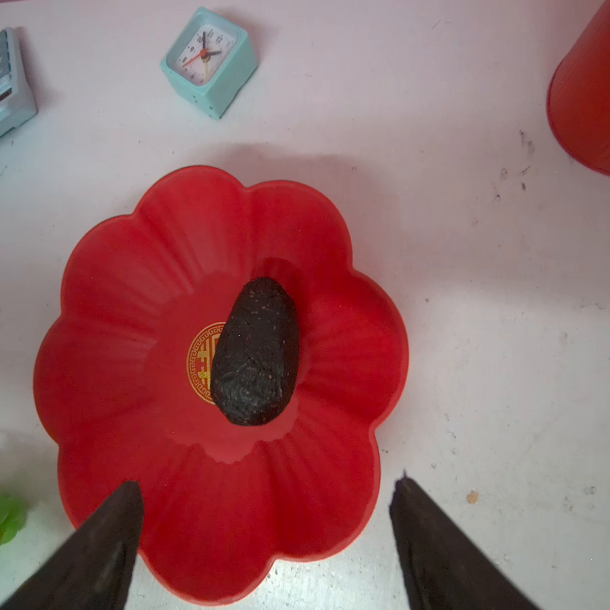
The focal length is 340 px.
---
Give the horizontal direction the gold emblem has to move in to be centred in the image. right
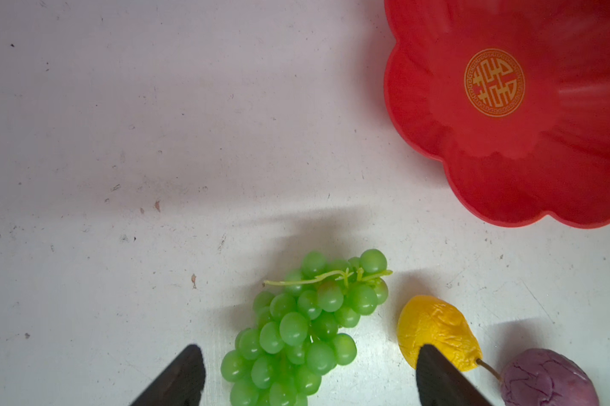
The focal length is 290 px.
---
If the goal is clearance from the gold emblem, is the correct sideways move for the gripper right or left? left
